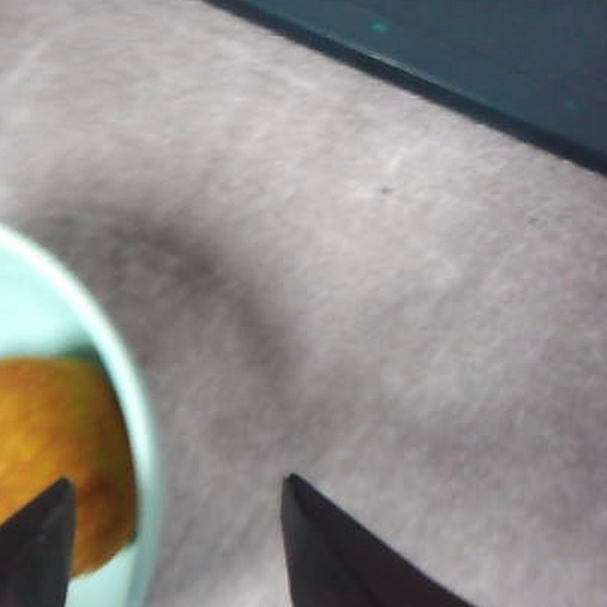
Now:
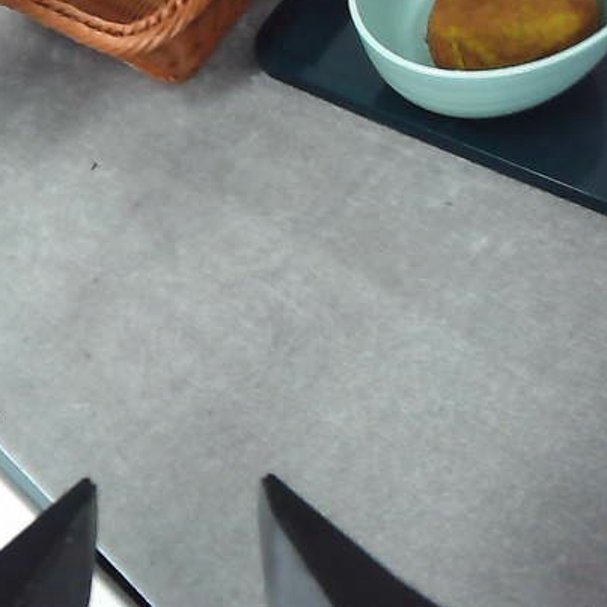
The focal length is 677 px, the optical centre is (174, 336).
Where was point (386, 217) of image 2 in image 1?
[276, 222]
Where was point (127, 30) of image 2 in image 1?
out of view
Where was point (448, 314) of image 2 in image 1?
[398, 415]
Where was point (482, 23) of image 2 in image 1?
out of view
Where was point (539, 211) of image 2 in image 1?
[551, 200]
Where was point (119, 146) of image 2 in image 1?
out of view
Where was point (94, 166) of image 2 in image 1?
out of view
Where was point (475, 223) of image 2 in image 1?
[435, 230]
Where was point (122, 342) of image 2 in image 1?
out of view
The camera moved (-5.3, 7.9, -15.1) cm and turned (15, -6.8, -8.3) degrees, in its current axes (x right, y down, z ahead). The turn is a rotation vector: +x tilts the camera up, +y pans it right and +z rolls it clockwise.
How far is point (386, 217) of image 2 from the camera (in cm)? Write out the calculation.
Same point in image 1: (276, 222)
Lens distortion: small
Without the rotation = (276, 222) rotated by (-15, 6.8, 8.3) degrees = (362, 422)
Parallax in y = 422 − 217 = 205 px
Pixels from centre = 422 − 336 = 86 px
Depth = (focal length × move down − pixels from centre × move ahead) ÷ parallax = (677 × 7.9 − 86 × (-15.1)) ÷ 205 = (5348.3 − (-1298.6)) ÷ 205 = 6646.9 ÷ 205 = 32.4 cm
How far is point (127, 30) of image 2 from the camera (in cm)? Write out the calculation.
Same point in image 1: out of view, so can't triangulate
Depth ≈ 34.0 cm
